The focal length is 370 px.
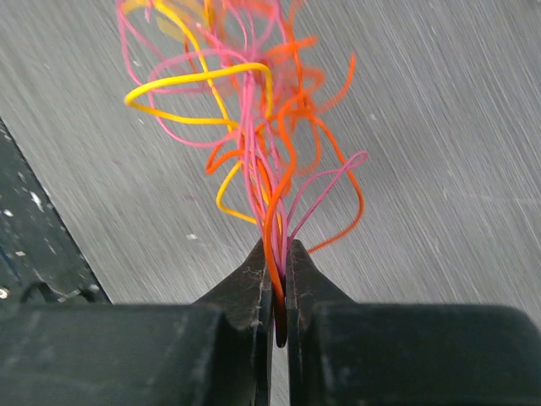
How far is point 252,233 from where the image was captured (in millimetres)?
335

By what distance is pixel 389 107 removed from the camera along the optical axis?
32.1 cm

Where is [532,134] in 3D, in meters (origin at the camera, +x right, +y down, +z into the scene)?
(0.239, -0.063, 0.320)

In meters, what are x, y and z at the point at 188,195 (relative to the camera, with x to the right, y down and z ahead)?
(-0.073, -0.006, 0.333)

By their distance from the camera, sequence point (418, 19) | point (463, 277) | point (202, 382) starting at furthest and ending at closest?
point (463, 277) → point (418, 19) → point (202, 382)

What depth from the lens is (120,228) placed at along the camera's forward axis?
338mm

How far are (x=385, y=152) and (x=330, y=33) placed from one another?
115 millimetres

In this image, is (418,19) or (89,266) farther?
(89,266)

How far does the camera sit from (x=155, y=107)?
327 mm

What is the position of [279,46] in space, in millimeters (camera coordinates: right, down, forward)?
(8, -137, 319)

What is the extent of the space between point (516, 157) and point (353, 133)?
0.152 meters

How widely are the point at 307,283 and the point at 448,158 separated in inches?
11.10

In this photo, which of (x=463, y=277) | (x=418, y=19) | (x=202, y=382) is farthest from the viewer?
(x=463, y=277)

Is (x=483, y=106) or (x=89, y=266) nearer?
(x=483, y=106)

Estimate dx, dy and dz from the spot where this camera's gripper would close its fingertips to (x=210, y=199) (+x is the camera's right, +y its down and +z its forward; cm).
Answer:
(-5.8, -2.1, 18.4)

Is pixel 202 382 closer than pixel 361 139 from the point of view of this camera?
Yes

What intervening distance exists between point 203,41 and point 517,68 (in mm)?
280

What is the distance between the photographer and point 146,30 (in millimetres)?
320

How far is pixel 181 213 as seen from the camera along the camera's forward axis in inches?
13.20

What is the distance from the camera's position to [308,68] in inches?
12.58

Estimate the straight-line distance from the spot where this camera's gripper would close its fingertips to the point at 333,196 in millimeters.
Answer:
190

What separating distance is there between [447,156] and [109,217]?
31.2 cm

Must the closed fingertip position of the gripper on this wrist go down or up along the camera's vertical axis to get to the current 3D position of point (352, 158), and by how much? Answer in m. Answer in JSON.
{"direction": "up", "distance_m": 0.057}

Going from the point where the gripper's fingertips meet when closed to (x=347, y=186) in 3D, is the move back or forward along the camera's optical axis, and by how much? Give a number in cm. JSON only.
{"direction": "forward", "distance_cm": 17.9}

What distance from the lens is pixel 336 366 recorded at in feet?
0.106

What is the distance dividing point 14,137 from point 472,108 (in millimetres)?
409

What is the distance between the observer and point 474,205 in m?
0.327
